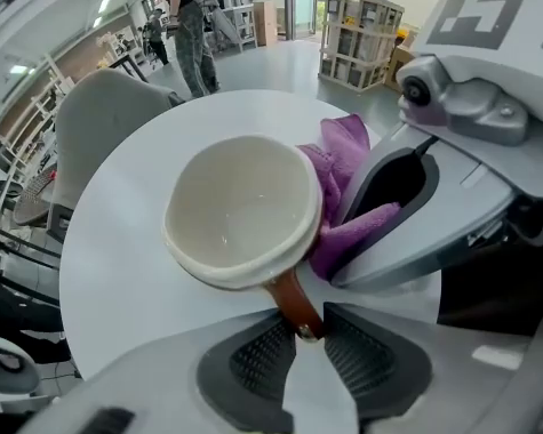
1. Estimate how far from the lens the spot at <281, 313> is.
That's 89 mm.
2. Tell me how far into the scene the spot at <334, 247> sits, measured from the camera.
It's 91 mm away.
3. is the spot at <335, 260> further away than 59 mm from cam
yes
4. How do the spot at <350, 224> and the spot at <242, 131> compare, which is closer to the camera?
The spot at <350, 224> is nearer.
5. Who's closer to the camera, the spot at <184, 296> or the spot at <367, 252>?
the spot at <367, 252>
